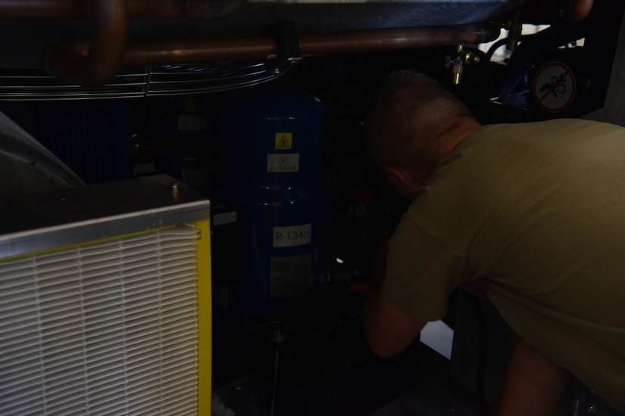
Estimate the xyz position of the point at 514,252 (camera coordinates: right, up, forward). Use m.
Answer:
(0.31, -0.07, 0.93)

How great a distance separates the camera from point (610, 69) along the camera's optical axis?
127cm

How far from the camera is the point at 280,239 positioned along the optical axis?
1.43 metres

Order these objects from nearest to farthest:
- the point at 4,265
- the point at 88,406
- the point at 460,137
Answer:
the point at 4,265, the point at 88,406, the point at 460,137

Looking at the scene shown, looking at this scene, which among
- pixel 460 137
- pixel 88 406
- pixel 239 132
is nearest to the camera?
pixel 88 406

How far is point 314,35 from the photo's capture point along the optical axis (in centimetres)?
90

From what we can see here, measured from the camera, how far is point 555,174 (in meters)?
0.92

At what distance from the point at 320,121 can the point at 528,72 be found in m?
0.52

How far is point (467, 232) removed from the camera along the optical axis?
937 mm

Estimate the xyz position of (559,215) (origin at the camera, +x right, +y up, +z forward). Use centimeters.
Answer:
(36, -1, 90)

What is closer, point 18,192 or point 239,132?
point 18,192

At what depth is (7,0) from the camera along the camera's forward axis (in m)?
0.58

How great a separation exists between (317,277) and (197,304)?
83cm

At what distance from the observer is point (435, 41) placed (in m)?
1.03

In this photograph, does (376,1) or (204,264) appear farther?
(376,1)

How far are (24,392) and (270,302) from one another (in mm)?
871

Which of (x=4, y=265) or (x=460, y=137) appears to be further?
(x=460, y=137)

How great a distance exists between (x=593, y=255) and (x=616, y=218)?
62mm

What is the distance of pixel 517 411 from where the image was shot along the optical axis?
111 cm

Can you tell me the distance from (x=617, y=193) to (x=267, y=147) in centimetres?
73

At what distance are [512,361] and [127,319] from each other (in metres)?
0.75

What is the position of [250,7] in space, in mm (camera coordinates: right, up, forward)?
(-77, 248, 759)

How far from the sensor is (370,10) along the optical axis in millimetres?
872
